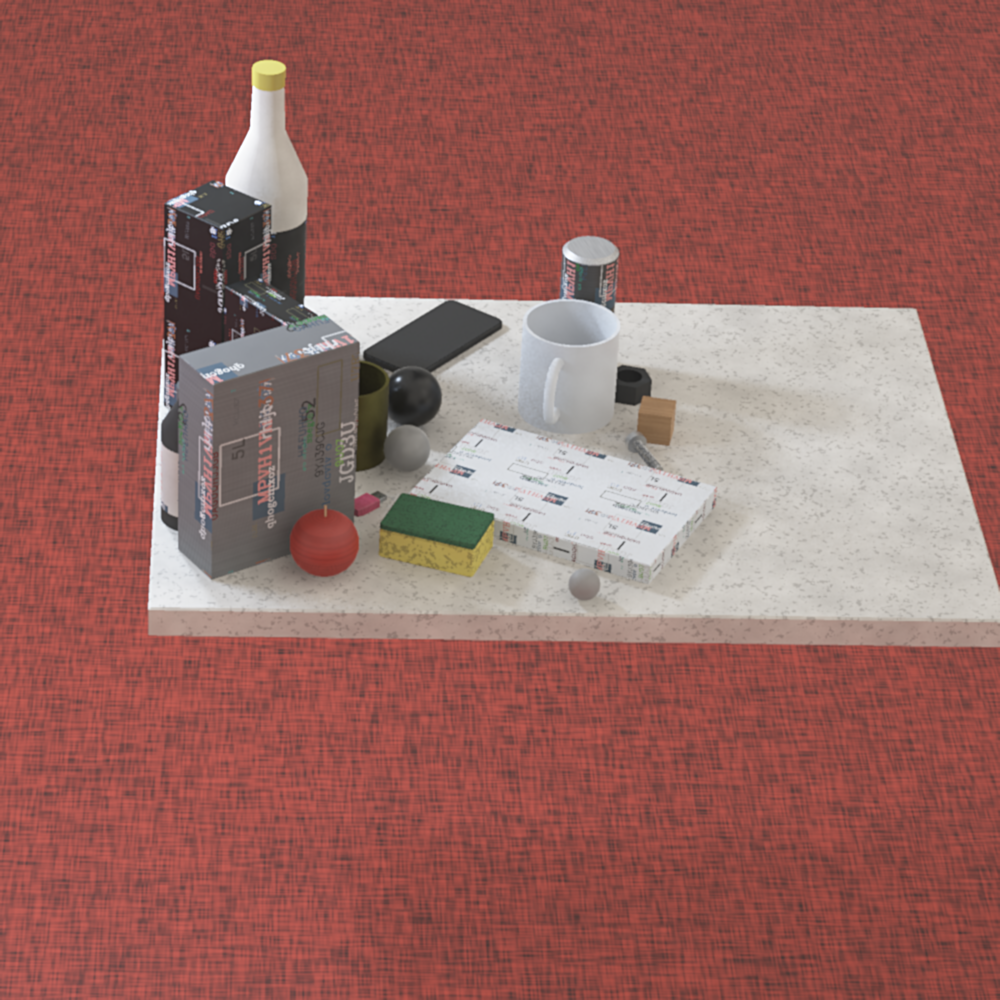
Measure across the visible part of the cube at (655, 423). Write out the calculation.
Real size ≈ 4.2 cm
Edge pixels: (653, 443), (659, 398)
Size in pixels = √((659 − 653)² + (443 − 398)²) = 45 px
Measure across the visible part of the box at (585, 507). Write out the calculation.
Real size ≈ 24.1 cm
Edge pixels: (437, 464), (688, 537)
Size in pixels = √((688 − 437)² + (537 − 464)²) = 261 px
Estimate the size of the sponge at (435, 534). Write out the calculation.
Real size ≈ 10.1 cm
Edge pixels: (380, 522), (491, 547)
Size in pixels = √((491 − 380)² + (547 − 522)²) = 114 px
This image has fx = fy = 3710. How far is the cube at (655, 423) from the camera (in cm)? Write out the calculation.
Distance from the camera = focal length × real size / size in pixels = 3710 × 4.2 / 45 = 346.3 cm
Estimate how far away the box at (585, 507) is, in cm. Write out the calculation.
Distance from the camera = focal length × real size / size in pixels = 3710 × 24.1 / 261 = 342.6 cm
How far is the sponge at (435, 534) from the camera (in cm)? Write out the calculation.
Distance from the camera = focal length × real size / size in pixels = 3710 × 10.1 / 114 = 328.7 cm
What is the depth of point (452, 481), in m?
3.343
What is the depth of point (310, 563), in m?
3.210
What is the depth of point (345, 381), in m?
3.206
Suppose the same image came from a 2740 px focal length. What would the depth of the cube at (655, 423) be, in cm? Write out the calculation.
Distance from the camera = focal length × real size / size in pixels = 2740 × 4.2 / 45 = 255.7 cm
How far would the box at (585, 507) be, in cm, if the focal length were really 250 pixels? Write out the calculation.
Distance from the camera = focal length × real size / size in pixels = 250 × 24.1 / 261 = 23.1 cm
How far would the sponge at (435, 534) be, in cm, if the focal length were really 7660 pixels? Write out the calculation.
Distance from the camera = focal length × real size / size in pixels = 7660 × 10.1 / 114 = 678.6 cm
